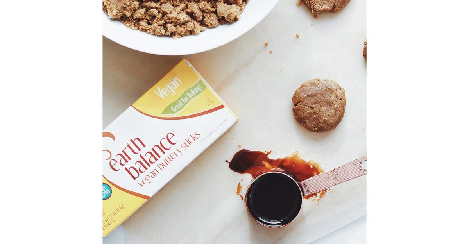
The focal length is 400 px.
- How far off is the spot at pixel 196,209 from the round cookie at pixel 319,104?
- 16.7 cm
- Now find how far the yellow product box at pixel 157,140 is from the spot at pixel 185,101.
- 4.6 cm
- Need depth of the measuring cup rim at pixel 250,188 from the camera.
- 39.3 cm
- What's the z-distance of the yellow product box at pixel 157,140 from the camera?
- 37.8 cm
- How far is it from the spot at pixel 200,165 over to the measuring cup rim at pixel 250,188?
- 5.8 cm
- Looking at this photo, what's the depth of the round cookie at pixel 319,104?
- 40.3 cm
